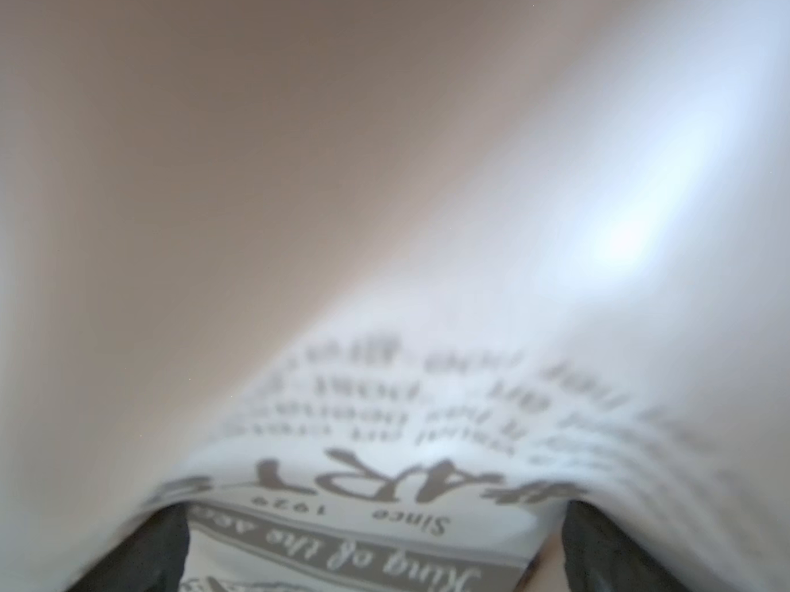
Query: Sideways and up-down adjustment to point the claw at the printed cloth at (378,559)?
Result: left by 0.0cm / down by 1.5cm
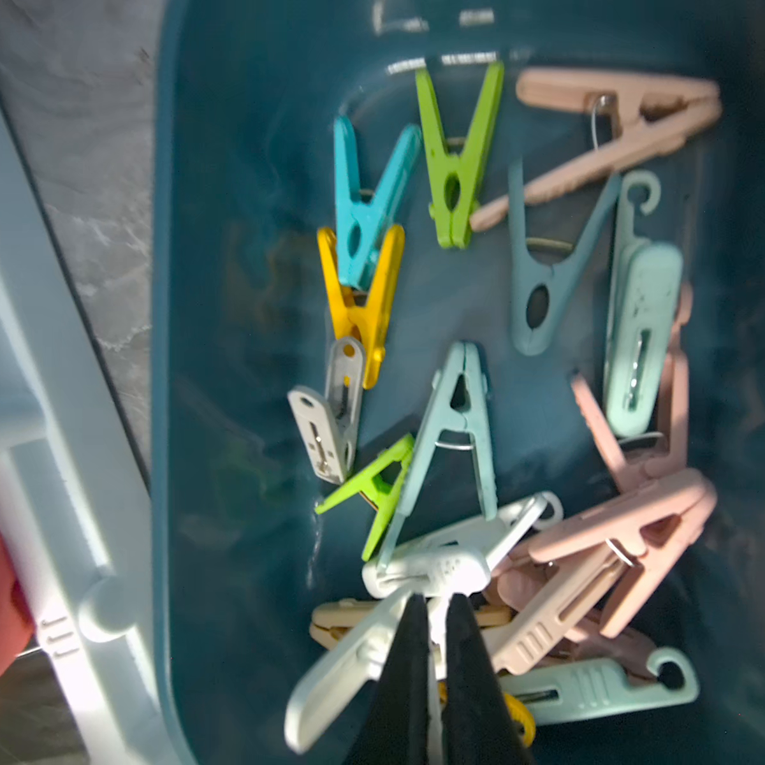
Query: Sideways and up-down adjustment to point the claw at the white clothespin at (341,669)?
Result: left by 2.8cm / down by 3.6cm
